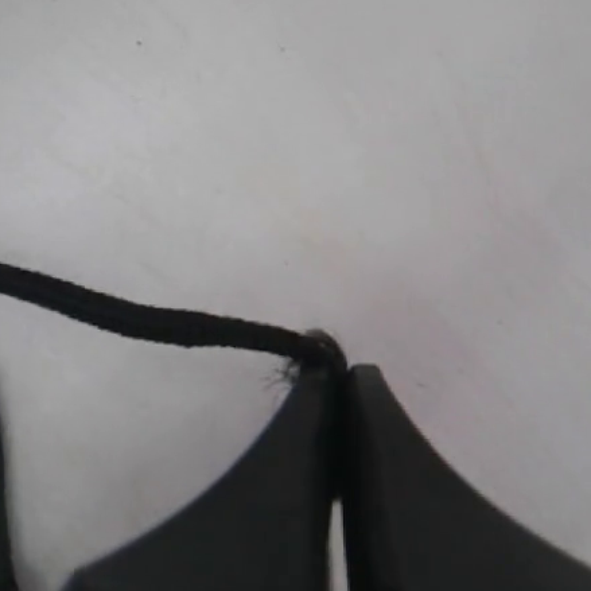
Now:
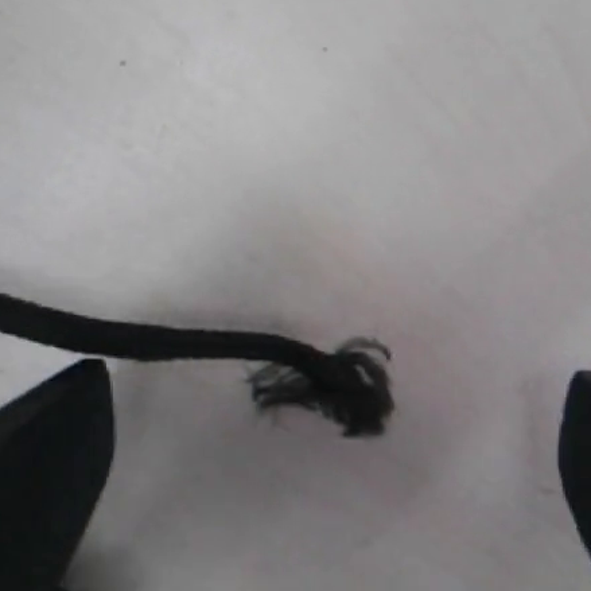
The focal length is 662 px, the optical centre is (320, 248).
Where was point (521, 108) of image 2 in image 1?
[410, 101]
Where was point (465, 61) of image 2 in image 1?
[372, 63]
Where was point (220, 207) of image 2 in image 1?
[190, 147]
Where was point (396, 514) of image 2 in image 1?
hidden
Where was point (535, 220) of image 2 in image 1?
[414, 180]
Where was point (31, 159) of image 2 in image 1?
[55, 97]
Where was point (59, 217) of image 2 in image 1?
[72, 141]
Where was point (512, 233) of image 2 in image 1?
[398, 188]
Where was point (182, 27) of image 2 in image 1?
[174, 16]
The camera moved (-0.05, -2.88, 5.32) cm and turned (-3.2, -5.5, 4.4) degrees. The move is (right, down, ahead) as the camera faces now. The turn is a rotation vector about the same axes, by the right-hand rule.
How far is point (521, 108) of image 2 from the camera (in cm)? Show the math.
Match in image 1: (410, 101)
Lens distortion: small
Without the rotation = (410, 101) rotated by (3.2, 5.5, -4.4) degrees = (464, 50)
Shift in y = 50 - 108 = -58 px
Pixels from centre = 50 - 248 = -198 px
Depth = (focal length * move down - pixels from centre * move ahead) / shift = (662 * (-2.88) - (-198) * 5.32) / (-58) = (-1906.56 - (-1053.36)) / (-58) = -853.2 / (-58) = 14.7 cm
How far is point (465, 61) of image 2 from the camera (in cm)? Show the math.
Match in image 1: (372, 63)
Lens distortion: small
Without the rotation = (372, 63) rotated by (3.2, 5.5, -4.4) degrees = (422, 14)
Shift in y = 14 - 61 = -47 px
Pixels from centre = 14 - 248 = -234 px
Depth = (focal length * move down - pixels from centre * move ahead) / shift = (662 * (-2.88) - (-234) * 5.32) / (-47) = (-1906.56 - (-1244.88)) / (-47) = -661.68 / (-47) = 14.1 cm
